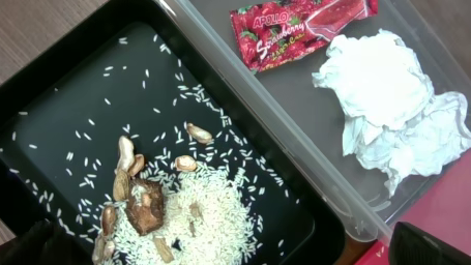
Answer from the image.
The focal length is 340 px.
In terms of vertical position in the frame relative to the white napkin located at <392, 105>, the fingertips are further down.
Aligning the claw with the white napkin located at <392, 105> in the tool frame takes 0.141 m right and 0.042 m down.
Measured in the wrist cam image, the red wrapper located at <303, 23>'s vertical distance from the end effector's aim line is 0.019 m up.
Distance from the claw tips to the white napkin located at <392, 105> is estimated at 0.243 m.
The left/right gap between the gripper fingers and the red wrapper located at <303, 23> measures 0.066 m right.
